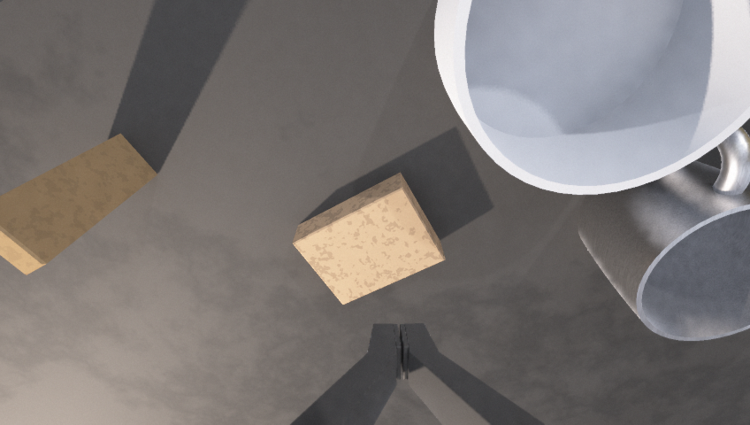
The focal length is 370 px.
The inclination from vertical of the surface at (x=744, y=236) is 3 degrees.
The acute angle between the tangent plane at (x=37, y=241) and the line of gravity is 0 degrees.
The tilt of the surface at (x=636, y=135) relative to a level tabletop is 88 degrees.
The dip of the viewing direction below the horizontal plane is 60 degrees.
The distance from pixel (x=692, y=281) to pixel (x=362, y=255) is 19 centimeters.
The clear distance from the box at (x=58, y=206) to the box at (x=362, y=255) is 8 centimeters.
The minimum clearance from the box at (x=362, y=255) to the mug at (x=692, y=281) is 8 centimeters.
